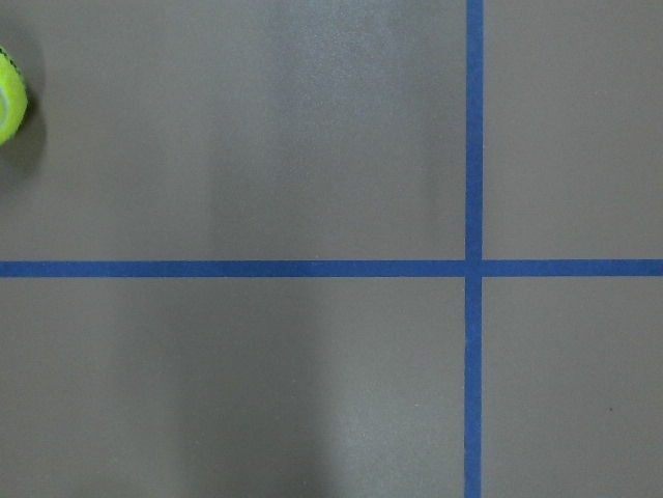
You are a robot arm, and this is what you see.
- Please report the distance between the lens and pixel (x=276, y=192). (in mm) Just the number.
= 289
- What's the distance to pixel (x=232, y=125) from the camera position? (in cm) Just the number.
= 28.9
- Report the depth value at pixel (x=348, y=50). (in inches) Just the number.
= 11.3
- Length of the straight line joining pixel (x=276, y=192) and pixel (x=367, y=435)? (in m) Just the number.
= 0.157
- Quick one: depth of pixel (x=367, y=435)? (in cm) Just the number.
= 29.0
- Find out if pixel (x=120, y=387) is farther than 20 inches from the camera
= no
